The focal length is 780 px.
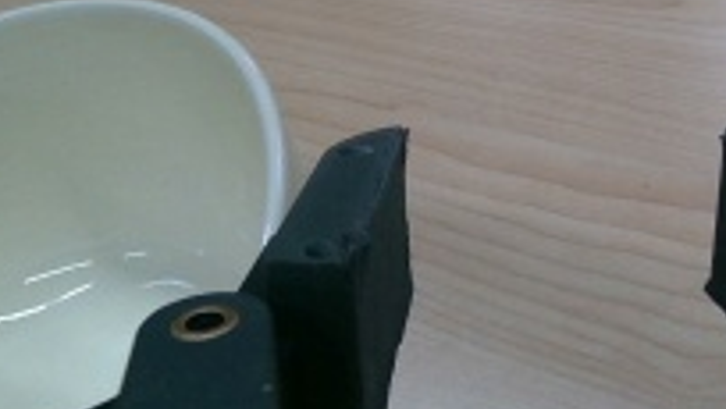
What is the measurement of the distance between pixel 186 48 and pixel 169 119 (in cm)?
2.3

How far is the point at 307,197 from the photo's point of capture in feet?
0.284

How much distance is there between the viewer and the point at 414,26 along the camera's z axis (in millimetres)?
323

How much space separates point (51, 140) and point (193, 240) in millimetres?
33

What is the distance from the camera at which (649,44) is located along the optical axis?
28.7 cm

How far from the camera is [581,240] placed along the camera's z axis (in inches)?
9.27

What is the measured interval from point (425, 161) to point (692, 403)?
0.120m

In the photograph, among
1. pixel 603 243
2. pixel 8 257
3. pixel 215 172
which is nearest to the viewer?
pixel 215 172

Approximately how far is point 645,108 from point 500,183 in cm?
6.3

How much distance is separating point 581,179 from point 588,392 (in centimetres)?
7.6

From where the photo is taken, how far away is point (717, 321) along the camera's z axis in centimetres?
20.8

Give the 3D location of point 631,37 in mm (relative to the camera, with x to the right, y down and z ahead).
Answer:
(107, -67, 293)

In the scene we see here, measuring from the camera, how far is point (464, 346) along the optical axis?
22.2cm

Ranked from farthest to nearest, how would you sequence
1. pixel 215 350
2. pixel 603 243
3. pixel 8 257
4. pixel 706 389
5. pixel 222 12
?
pixel 222 12 > pixel 603 243 > pixel 706 389 > pixel 8 257 > pixel 215 350

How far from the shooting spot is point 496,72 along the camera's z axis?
294mm

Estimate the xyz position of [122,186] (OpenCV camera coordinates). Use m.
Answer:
(-0.047, -0.004, 0.167)

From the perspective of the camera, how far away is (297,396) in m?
0.077

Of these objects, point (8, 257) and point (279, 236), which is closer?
point (279, 236)

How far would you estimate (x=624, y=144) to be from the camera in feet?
0.845

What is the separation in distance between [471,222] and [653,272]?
6.0cm

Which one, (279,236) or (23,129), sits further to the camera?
(23,129)

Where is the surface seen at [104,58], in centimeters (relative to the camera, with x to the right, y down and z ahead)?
(-4.3, -2.5, 14.0)
